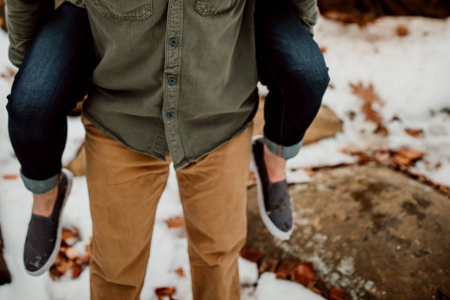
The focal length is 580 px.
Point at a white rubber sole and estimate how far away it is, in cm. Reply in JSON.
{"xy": [59, 230], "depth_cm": 135.1}
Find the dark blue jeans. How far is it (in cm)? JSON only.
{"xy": [50, 94], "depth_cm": 110.8}
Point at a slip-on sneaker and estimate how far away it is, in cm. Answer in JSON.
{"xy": [47, 232], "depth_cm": 131.4}
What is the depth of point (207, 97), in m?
1.157
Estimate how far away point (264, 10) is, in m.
1.209
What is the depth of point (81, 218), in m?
1.656
